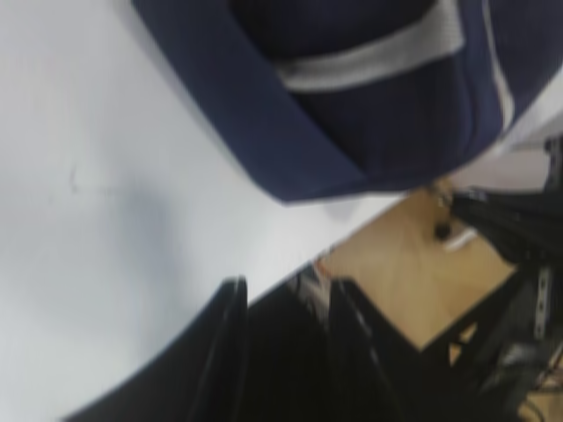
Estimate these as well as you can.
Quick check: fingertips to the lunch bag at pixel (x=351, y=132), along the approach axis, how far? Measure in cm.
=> 13.3 centimetres
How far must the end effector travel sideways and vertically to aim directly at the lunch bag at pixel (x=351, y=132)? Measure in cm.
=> right: 3.5 centimetres, up: 2.1 centimetres
